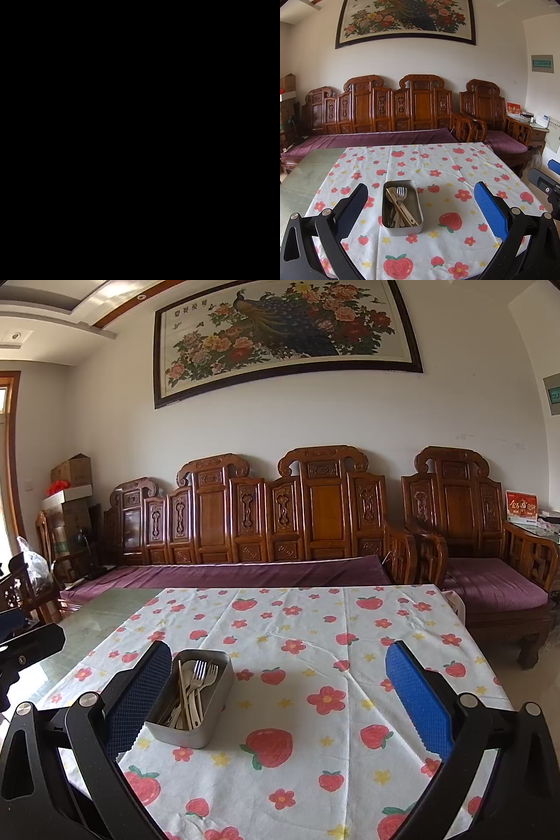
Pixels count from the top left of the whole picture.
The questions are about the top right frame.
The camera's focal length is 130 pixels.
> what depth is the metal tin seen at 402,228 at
0.30 m.
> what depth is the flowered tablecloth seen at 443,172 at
0.62 m.
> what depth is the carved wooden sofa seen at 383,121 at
1.47 m.
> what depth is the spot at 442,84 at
1.44 m.
